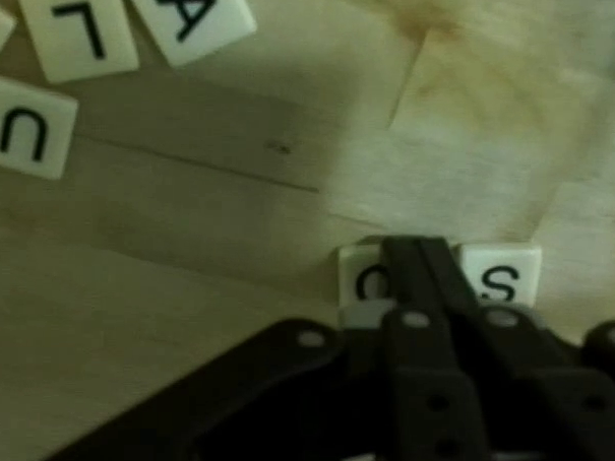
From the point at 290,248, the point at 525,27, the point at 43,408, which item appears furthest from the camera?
the point at 43,408

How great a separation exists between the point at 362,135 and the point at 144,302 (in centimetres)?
6.7

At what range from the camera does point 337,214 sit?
17.0 centimetres

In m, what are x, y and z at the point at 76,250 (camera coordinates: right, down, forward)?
(-0.053, 0.005, 0.171)

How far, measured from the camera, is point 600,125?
0.529ft

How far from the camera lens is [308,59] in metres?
0.150

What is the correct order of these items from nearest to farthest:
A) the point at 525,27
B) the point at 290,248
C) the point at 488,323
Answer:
the point at 488,323 < the point at 525,27 < the point at 290,248

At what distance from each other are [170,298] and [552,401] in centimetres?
10.3

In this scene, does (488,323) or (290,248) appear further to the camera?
(290,248)

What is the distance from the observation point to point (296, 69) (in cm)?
15.1

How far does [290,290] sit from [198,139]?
45 mm

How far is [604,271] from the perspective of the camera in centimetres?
18.2

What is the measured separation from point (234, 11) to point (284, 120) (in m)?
0.026

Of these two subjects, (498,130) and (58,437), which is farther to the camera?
(58,437)

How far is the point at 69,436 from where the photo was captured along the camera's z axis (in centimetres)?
20.2

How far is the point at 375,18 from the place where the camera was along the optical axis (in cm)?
14.6

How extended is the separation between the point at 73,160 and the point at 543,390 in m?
0.106

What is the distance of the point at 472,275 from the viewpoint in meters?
0.177

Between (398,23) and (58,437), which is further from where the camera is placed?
(58,437)

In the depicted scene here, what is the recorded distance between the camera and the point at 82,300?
178 millimetres

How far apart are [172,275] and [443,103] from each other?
0.074m

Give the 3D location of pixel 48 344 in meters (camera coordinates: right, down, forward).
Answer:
(-0.065, 0.029, 0.185)

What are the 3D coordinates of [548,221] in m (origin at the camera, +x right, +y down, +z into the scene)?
(0.055, -0.002, 0.174)
